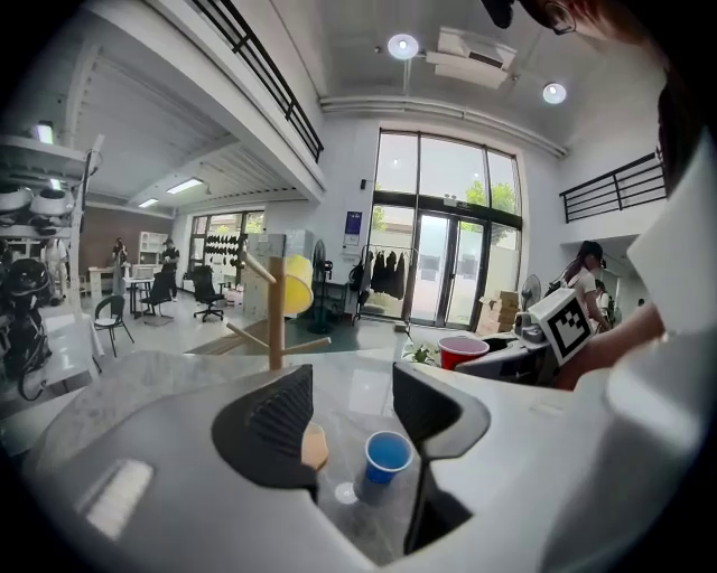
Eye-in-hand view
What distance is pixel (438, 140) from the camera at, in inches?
roughly 121.1 in

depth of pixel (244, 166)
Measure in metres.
roughly 2.263 m

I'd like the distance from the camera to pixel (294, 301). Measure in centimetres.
roughly 23.9 cm

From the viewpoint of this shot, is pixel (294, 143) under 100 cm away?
no

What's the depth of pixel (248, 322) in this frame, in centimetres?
roughly 290.3 cm

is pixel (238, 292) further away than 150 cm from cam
yes

